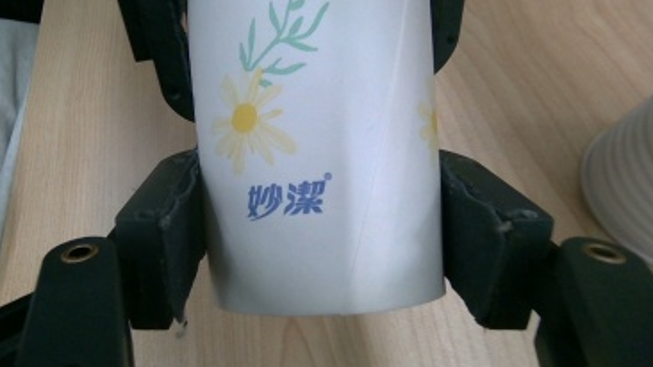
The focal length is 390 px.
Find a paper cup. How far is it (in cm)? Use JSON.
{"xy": [311, 54], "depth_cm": 6.9}
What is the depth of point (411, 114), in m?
0.074
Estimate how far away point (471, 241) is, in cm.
7.5
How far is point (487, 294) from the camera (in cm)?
7.1
